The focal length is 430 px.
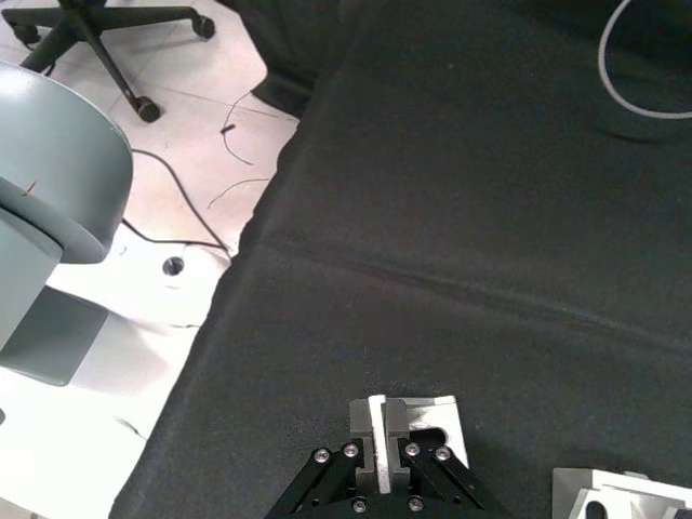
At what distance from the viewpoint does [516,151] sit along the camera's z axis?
0.864ft

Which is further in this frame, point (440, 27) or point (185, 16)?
point (185, 16)

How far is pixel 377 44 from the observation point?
1.009 ft

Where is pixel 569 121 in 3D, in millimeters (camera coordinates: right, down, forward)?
(144, -89, 272)

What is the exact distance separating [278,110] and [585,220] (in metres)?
1.18

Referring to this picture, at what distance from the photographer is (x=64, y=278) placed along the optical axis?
2.426 feet

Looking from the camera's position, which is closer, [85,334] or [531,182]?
[531,182]

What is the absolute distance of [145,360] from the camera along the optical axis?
1.783 ft

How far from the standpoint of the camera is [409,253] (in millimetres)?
238

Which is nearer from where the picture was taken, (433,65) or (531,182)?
(531,182)

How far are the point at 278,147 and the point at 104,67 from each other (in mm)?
716

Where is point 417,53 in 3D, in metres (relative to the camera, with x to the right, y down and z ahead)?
(0.052, -0.148, 0.302)

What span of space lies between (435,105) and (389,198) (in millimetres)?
79

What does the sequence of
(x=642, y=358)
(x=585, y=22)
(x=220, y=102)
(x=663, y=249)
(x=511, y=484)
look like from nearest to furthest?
(x=511, y=484) → (x=642, y=358) → (x=663, y=249) → (x=585, y=22) → (x=220, y=102)

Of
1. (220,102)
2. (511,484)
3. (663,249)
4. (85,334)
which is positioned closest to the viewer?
(511,484)

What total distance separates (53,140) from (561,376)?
31.4 cm

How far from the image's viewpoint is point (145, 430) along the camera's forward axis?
55.2cm

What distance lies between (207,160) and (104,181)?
0.99 m

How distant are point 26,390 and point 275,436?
542 millimetres

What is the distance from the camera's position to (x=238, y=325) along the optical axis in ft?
0.74

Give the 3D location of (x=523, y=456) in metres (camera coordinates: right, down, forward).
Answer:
(0.082, 0.090, 0.193)

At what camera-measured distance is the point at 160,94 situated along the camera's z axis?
134.4cm

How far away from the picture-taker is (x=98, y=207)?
280 mm
